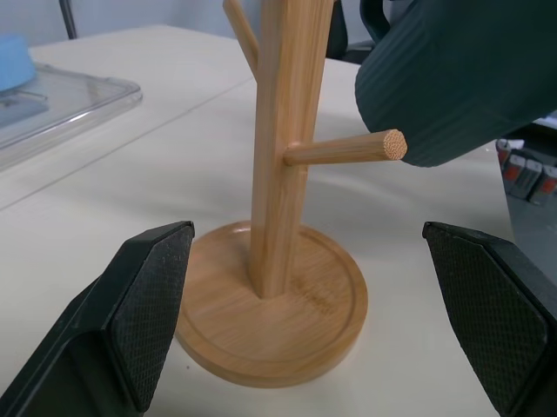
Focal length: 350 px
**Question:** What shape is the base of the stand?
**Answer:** The base is a round, flat disc.

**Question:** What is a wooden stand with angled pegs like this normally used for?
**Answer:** Hanging mugs or cups

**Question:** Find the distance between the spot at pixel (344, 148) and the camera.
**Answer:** 11.6 cm, roughly.

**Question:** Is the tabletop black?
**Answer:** No, it's whitish.

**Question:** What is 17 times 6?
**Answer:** 17 times 6 is 102.

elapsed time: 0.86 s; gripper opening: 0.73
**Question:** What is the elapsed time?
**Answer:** 0.86 s

